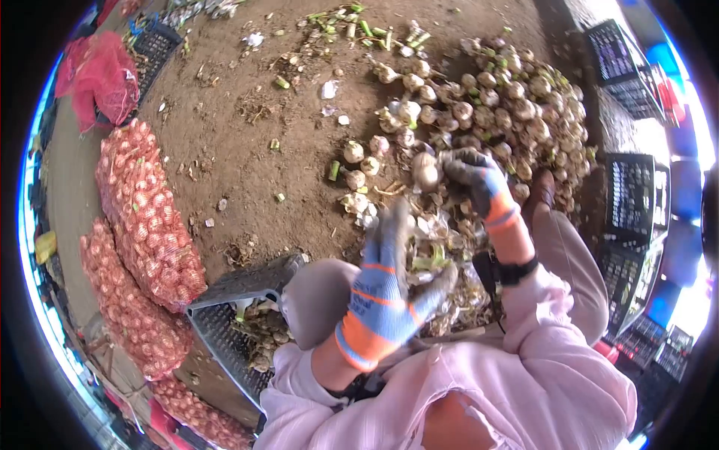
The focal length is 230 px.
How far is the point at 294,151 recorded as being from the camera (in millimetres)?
558

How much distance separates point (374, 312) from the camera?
0.630 feet

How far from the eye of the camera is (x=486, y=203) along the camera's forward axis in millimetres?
279

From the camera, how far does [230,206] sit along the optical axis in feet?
1.931

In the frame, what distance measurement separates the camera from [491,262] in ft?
1.038

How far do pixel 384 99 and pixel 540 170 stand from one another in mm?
527

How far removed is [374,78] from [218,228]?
637mm

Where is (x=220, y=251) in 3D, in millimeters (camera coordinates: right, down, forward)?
(-466, 88, 603)

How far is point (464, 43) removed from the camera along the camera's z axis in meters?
0.476

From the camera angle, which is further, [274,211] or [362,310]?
[274,211]

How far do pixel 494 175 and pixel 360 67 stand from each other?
49.3cm

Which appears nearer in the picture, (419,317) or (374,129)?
(419,317)

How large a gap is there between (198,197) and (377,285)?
0.676 meters

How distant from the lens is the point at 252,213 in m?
0.591

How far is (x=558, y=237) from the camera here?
405 millimetres

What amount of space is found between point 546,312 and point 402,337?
0.728ft

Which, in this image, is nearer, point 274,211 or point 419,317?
point 419,317

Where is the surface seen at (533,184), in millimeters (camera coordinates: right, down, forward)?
(510, -119, 572)

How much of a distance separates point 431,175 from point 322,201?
36.1 centimetres

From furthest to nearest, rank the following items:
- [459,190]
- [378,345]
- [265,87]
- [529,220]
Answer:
[529,220], [265,87], [459,190], [378,345]

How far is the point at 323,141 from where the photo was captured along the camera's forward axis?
562mm

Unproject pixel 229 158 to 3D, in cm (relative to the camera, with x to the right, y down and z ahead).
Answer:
(-40.3, -18.5, 54.9)

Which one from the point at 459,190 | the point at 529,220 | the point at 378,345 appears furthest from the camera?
the point at 529,220
